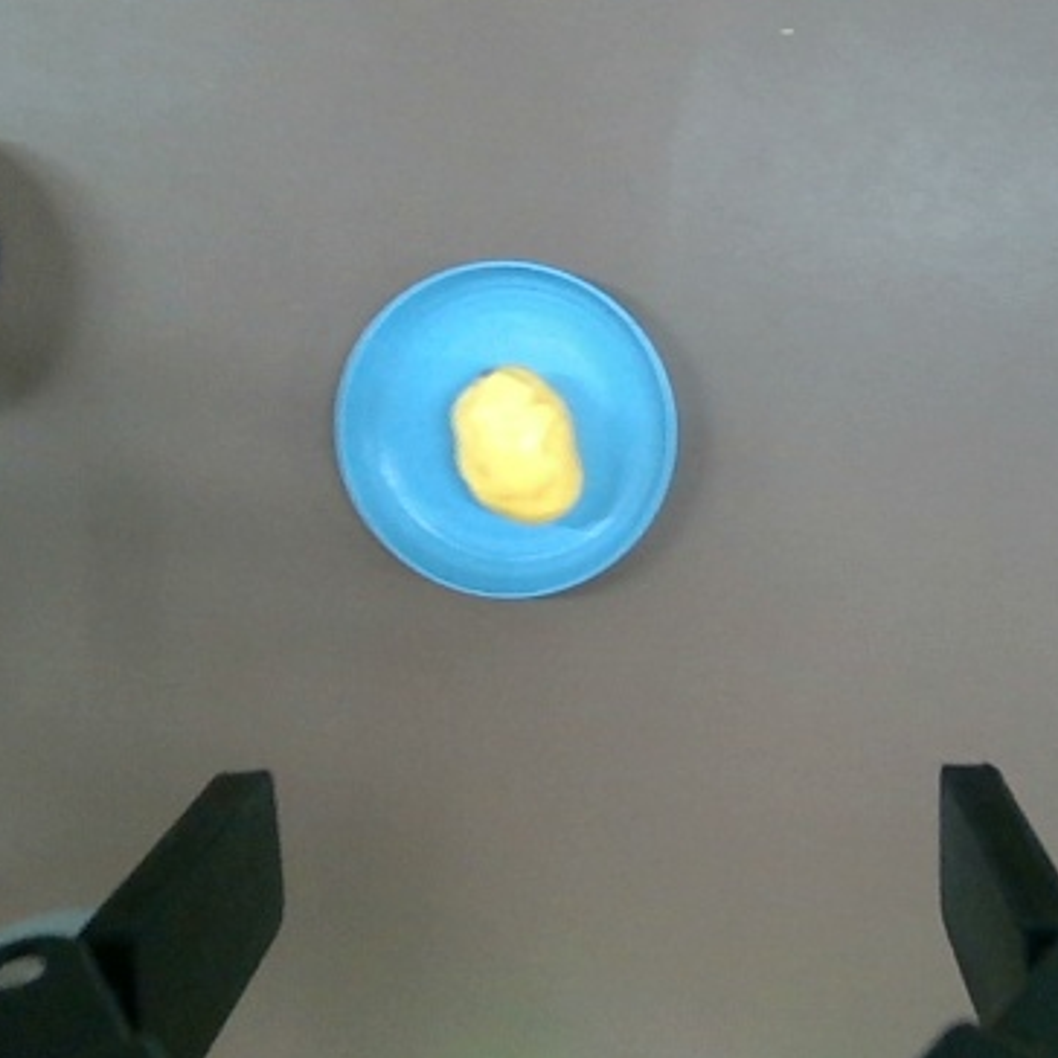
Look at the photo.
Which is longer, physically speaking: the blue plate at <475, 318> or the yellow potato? the blue plate
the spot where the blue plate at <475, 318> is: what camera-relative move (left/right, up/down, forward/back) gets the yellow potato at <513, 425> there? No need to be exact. left: 3 cm, then up: 6 cm, then forward: 4 cm
